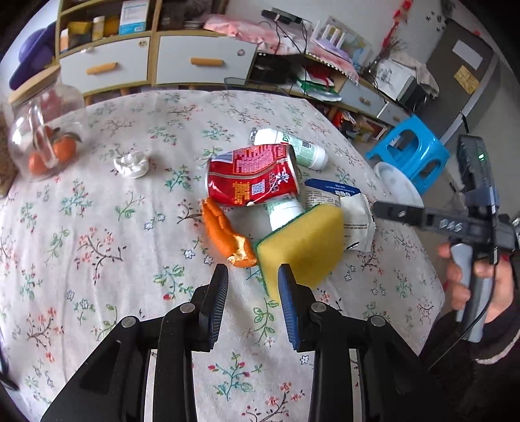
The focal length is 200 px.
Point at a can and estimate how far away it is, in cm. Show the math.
Location: (260, 173)
Endpoints: (205, 182), (297, 169)
Span in the image = √((297 − 205)² + (182 − 169)²) = 93 px
True span ≈ 8.2 cm
Distance from the camera = focal length × true span ÷ span in the image = 200 × 8.2 ÷ 93 = 17.6 cm
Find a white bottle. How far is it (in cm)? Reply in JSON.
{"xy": [311, 155], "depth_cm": 27.0}
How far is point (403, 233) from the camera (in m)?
0.291
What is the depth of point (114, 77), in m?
0.456
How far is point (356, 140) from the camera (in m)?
1.189
